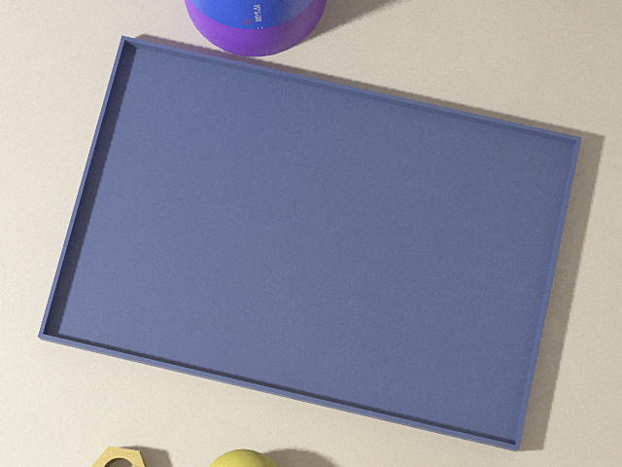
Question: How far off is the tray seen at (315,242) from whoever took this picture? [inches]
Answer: 27.4 inches or so.

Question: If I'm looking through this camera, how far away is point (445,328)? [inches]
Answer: Maybe 27.0 inches.

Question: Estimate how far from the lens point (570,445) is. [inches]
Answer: Point (570,445) sits about 26.6 inches away.

